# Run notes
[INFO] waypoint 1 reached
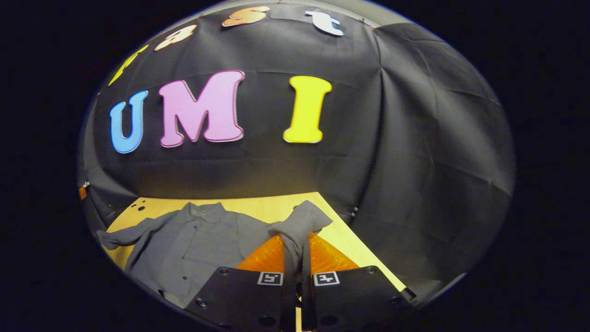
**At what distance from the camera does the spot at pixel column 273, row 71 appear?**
417 mm.

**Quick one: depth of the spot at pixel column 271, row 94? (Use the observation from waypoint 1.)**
460 mm.

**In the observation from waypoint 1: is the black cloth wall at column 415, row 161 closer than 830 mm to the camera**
Yes.

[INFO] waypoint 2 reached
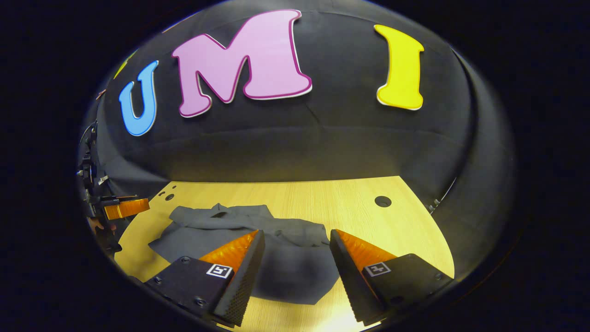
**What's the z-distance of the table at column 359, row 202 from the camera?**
395 mm.

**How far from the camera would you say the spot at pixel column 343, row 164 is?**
451 mm.

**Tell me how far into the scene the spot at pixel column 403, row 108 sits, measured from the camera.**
287 mm.

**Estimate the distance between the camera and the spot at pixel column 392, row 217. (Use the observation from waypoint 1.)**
530 mm.

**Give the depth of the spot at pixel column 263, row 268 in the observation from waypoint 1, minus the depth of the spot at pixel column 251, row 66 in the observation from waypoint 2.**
-157 mm.

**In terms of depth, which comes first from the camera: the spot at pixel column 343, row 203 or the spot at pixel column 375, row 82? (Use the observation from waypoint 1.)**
The spot at pixel column 375, row 82.

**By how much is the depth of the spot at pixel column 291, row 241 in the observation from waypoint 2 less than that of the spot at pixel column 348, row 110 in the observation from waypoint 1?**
273 mm.

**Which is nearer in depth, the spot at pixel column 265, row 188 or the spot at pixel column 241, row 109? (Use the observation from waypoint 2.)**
The spot at pixel column 241, row 109.

